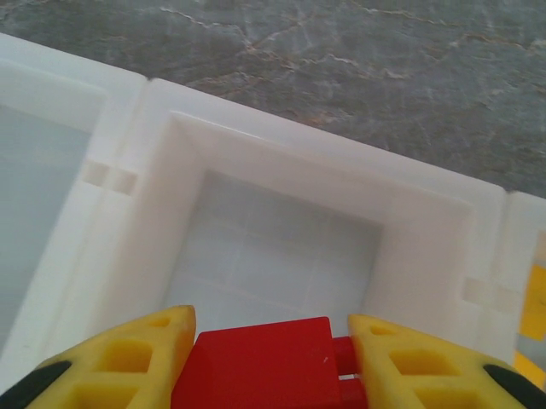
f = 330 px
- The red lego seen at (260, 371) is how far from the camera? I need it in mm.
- Around 71 mm.
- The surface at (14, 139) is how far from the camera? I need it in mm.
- Around 177 mm.
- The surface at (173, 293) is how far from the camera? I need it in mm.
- Around 170 mm.
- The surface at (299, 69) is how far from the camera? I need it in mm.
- Around 193 mm.
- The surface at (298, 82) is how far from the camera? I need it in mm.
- Around 192 mm.
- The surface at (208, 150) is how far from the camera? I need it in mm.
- Around 135 mm.
